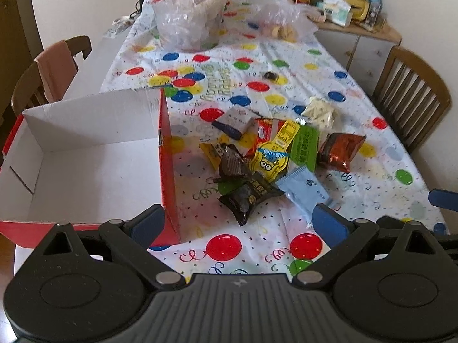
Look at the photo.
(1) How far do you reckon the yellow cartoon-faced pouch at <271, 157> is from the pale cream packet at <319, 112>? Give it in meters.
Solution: about 0.147 m
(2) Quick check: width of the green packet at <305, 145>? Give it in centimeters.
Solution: about 4.2 cm
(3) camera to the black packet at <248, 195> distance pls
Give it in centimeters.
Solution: about 31.1 cm
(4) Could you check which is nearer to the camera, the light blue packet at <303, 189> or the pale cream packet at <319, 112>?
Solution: the light blue packet
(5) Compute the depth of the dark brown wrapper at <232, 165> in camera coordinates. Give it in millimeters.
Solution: about 332 mm
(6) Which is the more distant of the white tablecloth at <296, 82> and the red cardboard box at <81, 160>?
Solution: the white tablecloth
